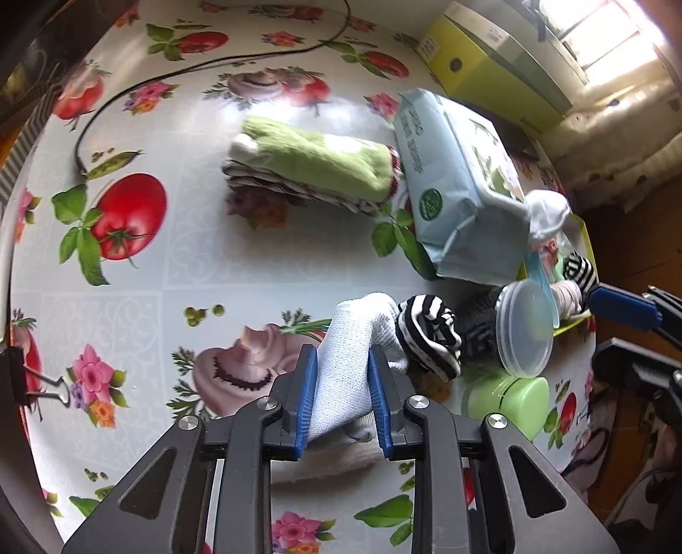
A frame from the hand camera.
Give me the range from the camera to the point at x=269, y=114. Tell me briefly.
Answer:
Along the camera's viewing axis, the point at x=269, y=114 is 18.3 cm out.
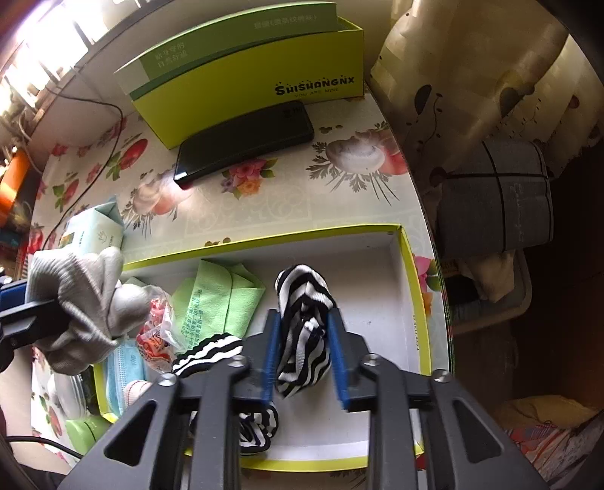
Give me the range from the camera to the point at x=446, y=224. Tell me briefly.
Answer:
Along the camera's viewing axis, the point at x=446, y=224 is 35.9 cm out.
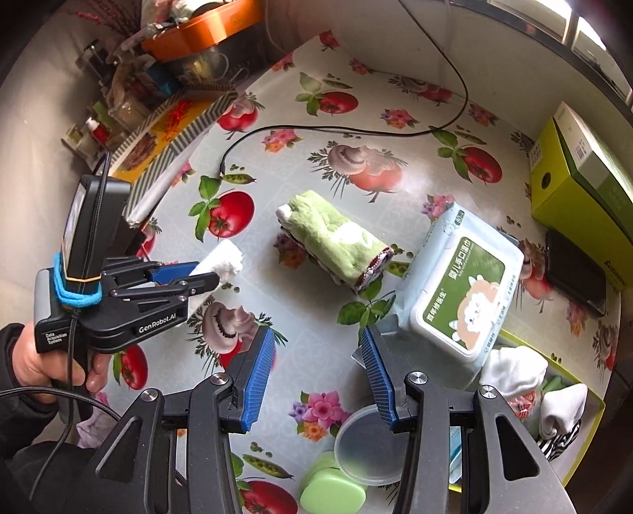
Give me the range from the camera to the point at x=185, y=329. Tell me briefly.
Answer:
Along the camera's viewing axis, the point at x=185, y=329 is 25.3 cm out.
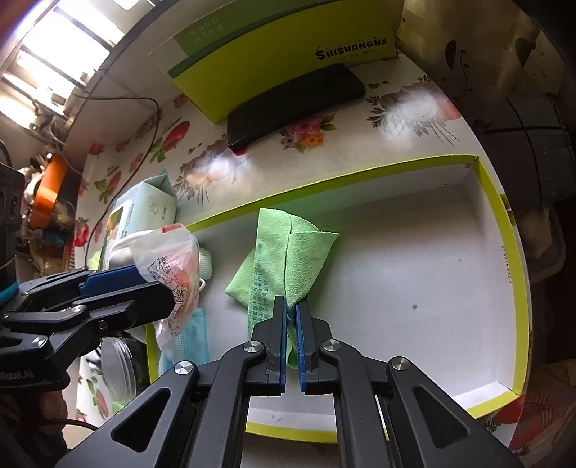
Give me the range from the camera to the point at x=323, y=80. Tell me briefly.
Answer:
Along the camera's viewing axis, the point at x=323, y=80 is 19.8 cm out.
